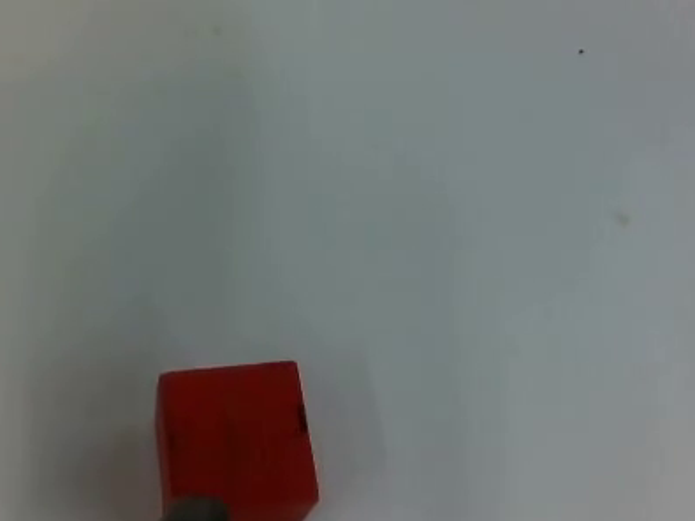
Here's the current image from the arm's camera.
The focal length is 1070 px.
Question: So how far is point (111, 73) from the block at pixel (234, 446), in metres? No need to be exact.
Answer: That's roughly 0.20 metres.

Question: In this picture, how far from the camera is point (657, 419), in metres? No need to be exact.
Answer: It's about 0.45 metres away.

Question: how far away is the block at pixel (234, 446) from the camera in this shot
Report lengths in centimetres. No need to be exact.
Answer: Looks like 35 centimetres.

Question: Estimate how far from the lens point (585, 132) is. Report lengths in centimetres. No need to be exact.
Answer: It's 51 centimetres away.

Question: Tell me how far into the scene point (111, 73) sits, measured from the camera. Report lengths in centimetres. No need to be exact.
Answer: Somewhere near 48 centimetres.

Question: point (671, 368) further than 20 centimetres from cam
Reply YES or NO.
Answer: YES

